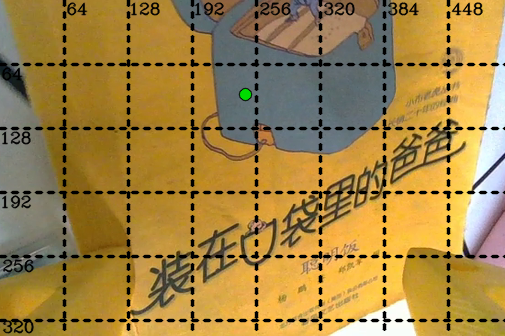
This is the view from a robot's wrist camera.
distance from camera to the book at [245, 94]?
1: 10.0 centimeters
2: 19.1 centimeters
1

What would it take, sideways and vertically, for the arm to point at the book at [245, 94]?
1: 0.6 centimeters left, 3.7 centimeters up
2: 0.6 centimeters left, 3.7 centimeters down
1

